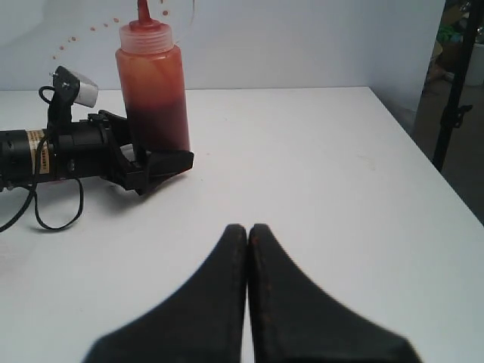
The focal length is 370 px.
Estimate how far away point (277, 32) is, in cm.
64.5
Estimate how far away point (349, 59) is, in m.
0.672
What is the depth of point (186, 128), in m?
0.488
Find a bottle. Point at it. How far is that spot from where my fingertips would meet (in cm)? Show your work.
Where the fingertips would meet: pixel (246, 270), depth ≈ 12.0 cm
Bottle: pixel (153, 91), depth ≈ 42.9 cm
Ahead = object depth - fingertip depth = 42.9 - 12.0 = 30.9 cm
Right of the fingertips ≈ -10.3 cm
Down from the fingertips ≈ -12.0 cm
Distance = sqrt(ahead^2 + right^2 + down^2) = sqrt(30.9^2 + (-10.3)^2 + (-12.0)^2) = 34.7 cm
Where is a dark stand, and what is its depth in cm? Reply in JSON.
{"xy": [454, 99], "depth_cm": 71.8}
